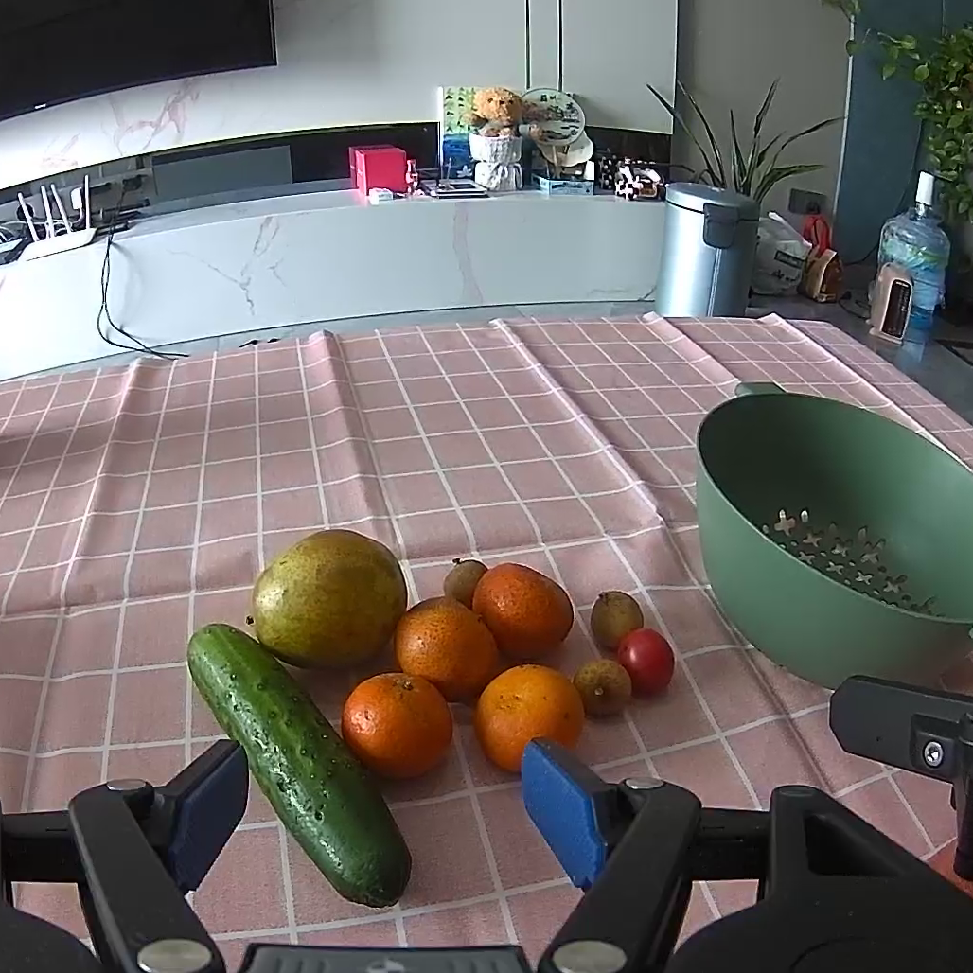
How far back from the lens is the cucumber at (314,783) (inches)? 9.5 in
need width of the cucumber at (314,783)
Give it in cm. 3.5 cm
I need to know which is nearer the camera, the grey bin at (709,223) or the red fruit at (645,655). the red fruit
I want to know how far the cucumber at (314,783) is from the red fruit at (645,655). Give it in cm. 15.4 cm
